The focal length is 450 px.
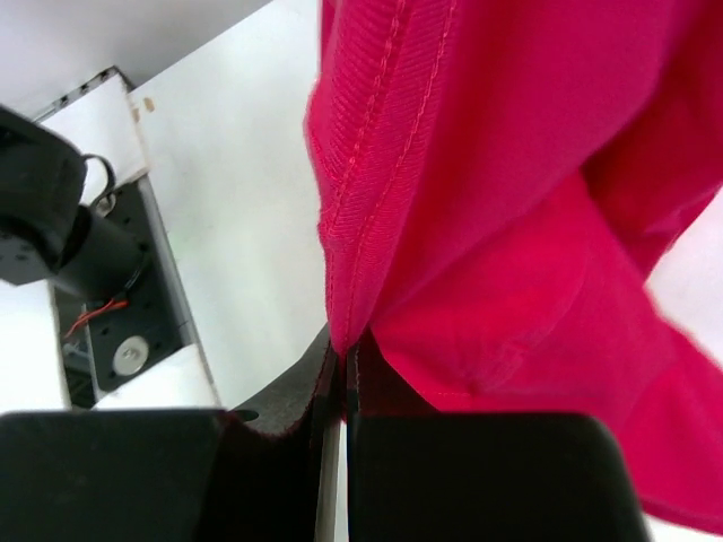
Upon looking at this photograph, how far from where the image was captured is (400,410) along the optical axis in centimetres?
7.8

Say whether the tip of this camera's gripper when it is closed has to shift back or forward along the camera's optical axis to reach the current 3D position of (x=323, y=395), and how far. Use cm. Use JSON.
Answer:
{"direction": "back", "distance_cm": 6.3}

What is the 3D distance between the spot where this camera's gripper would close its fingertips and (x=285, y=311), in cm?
17.5

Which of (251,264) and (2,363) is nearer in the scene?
(251,264)

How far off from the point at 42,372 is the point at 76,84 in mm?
395

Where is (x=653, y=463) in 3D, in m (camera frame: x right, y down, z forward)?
(0.137, 0.090, 0.209)

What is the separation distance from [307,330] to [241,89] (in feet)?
0.94

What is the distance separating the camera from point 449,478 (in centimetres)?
3.1

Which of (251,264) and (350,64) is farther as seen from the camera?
(251,264)

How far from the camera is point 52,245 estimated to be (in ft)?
0.93

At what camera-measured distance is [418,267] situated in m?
0.15

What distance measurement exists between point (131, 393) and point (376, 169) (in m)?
0.31

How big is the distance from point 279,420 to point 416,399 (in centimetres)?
2.6

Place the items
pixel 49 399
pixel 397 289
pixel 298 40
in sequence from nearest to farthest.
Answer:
pixel 397 289 < pixel 49 399 < pixel 298 40

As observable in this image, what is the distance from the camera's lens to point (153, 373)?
0.33 meters

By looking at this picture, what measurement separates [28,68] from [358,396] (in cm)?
65.5

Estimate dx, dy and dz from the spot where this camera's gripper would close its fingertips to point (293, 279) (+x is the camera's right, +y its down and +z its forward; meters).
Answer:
(-0.046, -0.015, 0.178)

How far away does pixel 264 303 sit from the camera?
1.066 feet

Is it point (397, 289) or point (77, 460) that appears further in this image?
point (397, 289)

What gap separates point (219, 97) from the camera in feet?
1.51

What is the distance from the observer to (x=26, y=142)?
0.27 meters

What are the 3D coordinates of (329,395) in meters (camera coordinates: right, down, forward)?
(-0.007, 0.024, 0.087)

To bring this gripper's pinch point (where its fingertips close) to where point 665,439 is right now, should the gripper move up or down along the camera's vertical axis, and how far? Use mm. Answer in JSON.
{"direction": "down", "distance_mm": 60}

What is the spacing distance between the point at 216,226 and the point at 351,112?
0.32 m

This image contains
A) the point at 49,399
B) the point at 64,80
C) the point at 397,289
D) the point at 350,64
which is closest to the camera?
the point at 350,64

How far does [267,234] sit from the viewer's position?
1.164ft

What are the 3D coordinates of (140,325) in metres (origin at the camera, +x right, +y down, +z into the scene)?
(-0.175, 0.040, 0.348)
